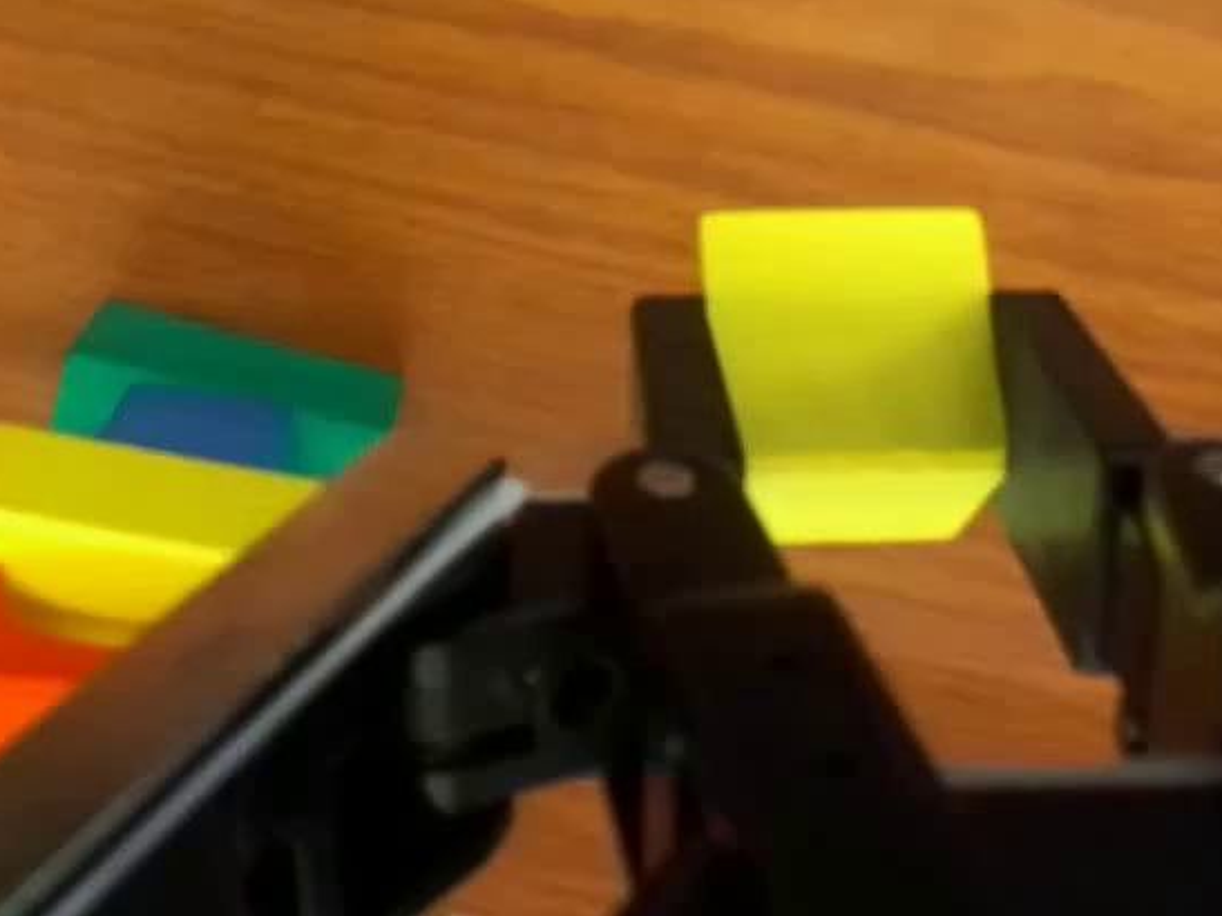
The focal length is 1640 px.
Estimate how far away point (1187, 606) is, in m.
0.115
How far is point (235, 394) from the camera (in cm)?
31.5
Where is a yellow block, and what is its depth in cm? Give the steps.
Pixel: (847, 293)
Edges: (839, 211), (874, 542)
Apparent size = sqrt((874 - 839)^2 + (542 - 211)^2) = 333 px
True size: about 3.5 cm
Distance from the camera = focal length * true size / apparent size = 1640 * 3.5 / 333 = 17.2 cm
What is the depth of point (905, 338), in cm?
16.9
